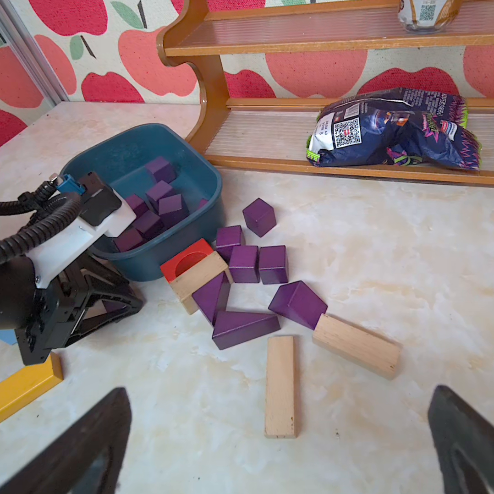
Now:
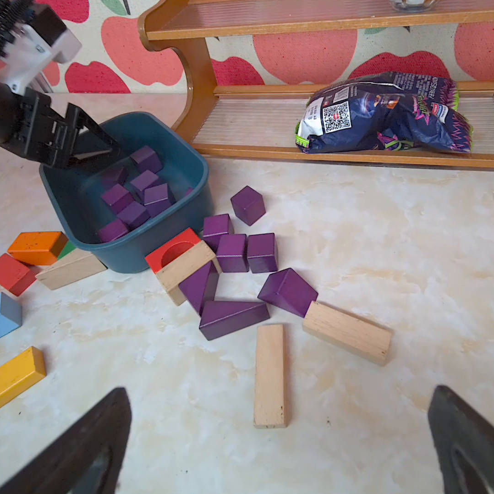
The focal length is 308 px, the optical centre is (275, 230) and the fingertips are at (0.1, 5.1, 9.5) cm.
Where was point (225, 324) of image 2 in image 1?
[236, 334]
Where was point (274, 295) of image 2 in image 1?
[285, 307]
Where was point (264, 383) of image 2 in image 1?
[275, 394]
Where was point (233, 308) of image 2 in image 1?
[245, 318]
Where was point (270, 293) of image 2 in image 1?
[281, 304]
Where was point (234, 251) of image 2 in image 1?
[246, 262]
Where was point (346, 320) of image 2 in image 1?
[355, 333]
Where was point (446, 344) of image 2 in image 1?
[454, 360]
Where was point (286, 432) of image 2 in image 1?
[296, 443]
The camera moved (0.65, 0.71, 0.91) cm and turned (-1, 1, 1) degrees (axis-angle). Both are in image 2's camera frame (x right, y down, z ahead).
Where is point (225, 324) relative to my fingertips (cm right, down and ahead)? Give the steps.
Match in image 1: (236, 334)
Lens distortion: small
With the camera's turn undone = (236, 334) rotated by (1, -1, -1) degrees = (233, 329)
Parallax in x = 233 - 225 = 8 px, too small to triangulate
Depth ~ 28.5 cm
Right of the camera ~ -4.7 cm
Down from the camera ~ 8.1 cm
Offset = (right, down, depth) - fingertips = (-4.7, 8.1, 28.5) - (0.1, 5.1, 9.5) = (-4.8, 3.0, 19.0) cm
Between the fingers? no
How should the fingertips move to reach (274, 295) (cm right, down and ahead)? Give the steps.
Match in image 1: (285, 307)
Lens distortion: small
With the camera's turn undone = (285, 307) rotated by (1, -1, -1) degrees = (281, 301)
Parallax in x = 281 - 274 = 7 px, too small to triangulate
Depth ~ 29.2 cm
Right of the camera ~ -0.1 cm
Down from the camera ~ 5.7 cm
Offset = (right, down, depth) - fingertips = (-0.1, 5.7, 29.2) - (0.1, 5.1, 9.5) = (-0.2, 0.6, 19.7) cm
Between the fingers? no
